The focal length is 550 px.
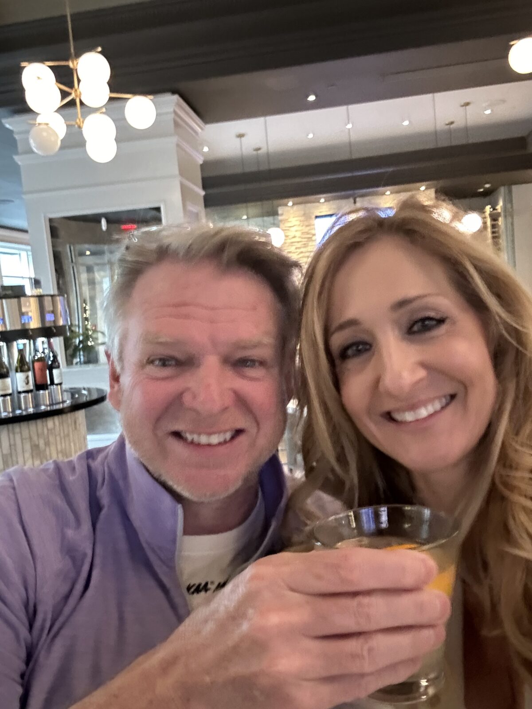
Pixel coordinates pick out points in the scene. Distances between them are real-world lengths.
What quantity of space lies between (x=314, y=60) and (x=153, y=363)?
134 inches

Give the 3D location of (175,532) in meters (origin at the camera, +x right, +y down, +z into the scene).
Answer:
(-0.17, 0.34, 1.05)

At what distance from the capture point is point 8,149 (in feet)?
17.5

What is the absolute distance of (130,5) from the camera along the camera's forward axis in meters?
3.62

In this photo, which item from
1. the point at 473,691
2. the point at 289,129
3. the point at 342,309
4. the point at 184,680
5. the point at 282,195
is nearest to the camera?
the point at 184,680

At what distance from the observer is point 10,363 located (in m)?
3.22

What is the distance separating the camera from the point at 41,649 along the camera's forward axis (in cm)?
93

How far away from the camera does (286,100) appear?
447 cm

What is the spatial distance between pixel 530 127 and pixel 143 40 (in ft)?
17.1

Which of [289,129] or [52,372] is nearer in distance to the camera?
[52,372]

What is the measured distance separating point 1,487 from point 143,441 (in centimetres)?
28

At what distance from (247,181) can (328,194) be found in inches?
45.0

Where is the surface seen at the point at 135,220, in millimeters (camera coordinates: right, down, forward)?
(-1070, -1107, 4516)

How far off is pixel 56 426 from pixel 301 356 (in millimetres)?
2238

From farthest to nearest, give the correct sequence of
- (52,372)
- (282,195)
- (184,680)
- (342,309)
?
(282,195) > (52,372) > (342,309) > (184,680)

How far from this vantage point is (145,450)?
3.61ft

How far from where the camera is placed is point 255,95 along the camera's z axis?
4297 millimetres

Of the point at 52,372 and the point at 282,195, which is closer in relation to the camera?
the point at 52,372

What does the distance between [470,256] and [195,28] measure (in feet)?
11.1

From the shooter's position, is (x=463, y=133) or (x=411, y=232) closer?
(x=411, y=232)

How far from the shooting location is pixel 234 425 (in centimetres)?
109

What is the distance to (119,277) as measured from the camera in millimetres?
1233

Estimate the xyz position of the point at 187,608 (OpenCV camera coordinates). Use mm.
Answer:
(-141, 458, 991)
